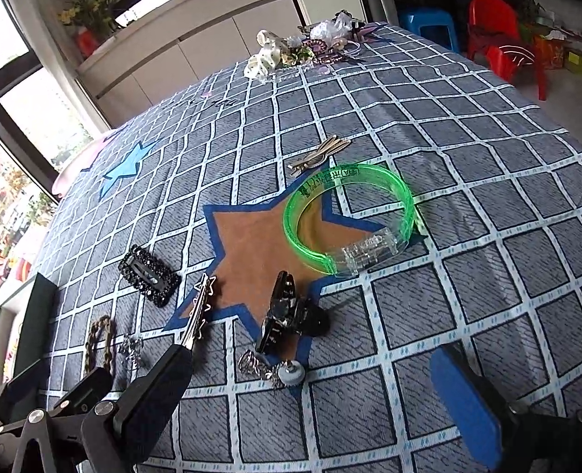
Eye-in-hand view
From where the picture was taken, the spot at pixel column 232, row 411 is about 12.1 cm away.
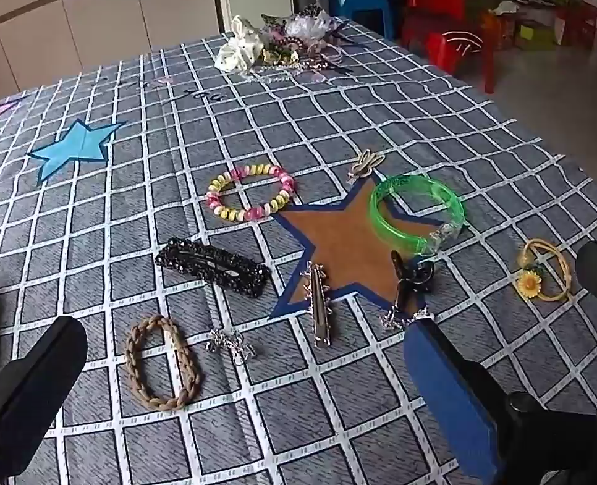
From where the picture was taken, the spot at pixel column 469, row 146 is about 36.1 cm away.
